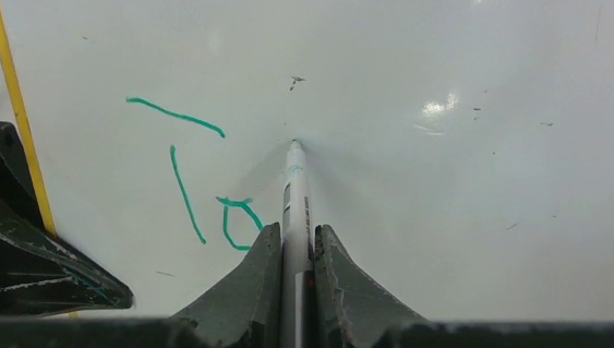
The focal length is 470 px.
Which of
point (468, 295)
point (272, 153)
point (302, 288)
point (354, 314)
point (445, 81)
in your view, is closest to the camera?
point (354, 314)

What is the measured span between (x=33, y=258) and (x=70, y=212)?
0.030 m

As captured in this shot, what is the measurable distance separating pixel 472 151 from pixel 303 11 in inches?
3.62

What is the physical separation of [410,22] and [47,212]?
0.215 m

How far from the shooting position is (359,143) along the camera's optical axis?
209mm

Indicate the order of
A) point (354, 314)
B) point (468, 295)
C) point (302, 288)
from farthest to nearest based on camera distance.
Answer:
1. point (468, 295)
2. point (302, 288)
3. point (354, 314)

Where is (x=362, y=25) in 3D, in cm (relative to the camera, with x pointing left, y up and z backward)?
(-2.2, 5.8, -18.4)

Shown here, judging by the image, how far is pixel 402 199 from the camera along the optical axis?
0.222 m

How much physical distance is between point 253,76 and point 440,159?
3.49 inches

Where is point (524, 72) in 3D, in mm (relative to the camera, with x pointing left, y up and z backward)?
(-84, 39, -183)

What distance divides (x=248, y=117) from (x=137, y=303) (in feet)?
0.493

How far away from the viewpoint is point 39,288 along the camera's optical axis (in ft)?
0.855

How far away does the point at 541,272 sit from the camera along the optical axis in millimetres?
232

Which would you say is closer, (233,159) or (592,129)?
(592,129)

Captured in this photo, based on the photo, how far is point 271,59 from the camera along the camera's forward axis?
0.644 ft

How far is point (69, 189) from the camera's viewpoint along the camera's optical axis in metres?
0.249

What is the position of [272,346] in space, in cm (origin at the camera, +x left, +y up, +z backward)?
(0.7, -3.3, -8.9)

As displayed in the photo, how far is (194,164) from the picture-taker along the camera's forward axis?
0.753 feet

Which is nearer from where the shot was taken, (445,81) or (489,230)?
(445,81)

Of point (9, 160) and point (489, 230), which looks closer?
point (489, 230)

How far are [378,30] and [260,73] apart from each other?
0.171 ft

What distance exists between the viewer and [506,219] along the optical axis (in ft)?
0.717

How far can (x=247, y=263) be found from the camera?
0.108m
